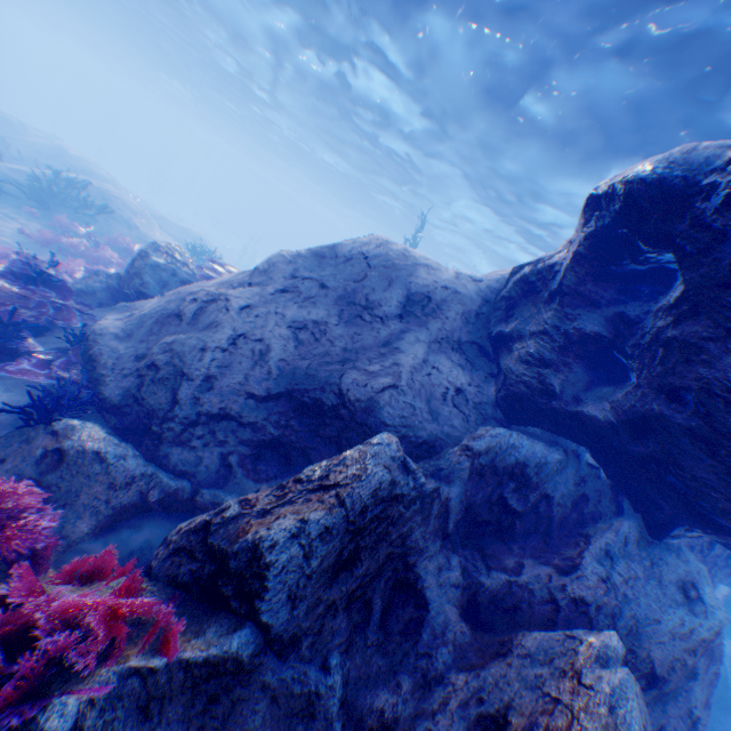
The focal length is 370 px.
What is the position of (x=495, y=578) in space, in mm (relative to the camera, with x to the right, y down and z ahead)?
(1320, 2170, 3723)

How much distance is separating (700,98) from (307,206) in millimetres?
69160

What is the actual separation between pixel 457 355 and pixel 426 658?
11.7ft

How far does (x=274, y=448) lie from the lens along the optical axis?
502cm

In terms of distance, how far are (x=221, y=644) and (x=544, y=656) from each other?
2.43 meters

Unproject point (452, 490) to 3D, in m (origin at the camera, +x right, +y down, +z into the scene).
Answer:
(0.89, 1.28, 3.73)

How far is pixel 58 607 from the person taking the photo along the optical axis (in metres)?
2.27

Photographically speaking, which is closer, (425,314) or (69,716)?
(69,716)

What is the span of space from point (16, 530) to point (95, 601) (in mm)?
1066

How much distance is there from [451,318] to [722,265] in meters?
2.87

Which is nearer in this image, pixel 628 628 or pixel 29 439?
pixel 628 628

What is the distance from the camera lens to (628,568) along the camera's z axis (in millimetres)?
3787

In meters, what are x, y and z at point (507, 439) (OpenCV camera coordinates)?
(1.62, 0.84, 4.15)

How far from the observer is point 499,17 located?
907 cm

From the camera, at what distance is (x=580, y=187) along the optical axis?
539 inches

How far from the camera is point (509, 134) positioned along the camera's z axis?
13172 mm

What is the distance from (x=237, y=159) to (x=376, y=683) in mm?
78279

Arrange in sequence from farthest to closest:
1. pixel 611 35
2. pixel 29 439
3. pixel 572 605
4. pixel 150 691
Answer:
pixel 611 35 → pixel 29 439 → pixel 572 605 → pixel 150 691

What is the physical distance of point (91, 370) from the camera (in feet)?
17.7

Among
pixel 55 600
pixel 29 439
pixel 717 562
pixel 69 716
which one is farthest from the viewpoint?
pixel 717 562

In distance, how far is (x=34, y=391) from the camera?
16.8ft

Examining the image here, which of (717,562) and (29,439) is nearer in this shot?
(29,439)

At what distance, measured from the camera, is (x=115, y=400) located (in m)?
4.99
